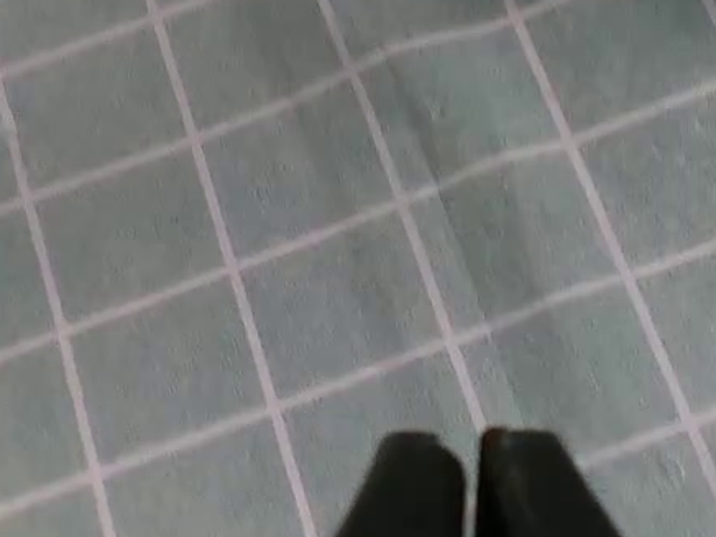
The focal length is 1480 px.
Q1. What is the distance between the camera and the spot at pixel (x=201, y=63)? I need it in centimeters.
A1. 40

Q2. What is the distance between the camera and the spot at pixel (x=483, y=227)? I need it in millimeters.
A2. 370

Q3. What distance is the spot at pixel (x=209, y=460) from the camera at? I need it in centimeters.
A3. 37

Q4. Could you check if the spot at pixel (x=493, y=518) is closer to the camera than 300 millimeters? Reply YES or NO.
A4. YES

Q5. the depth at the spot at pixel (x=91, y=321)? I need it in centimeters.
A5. 39

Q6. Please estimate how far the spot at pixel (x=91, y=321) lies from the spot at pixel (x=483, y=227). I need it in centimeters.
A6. 10

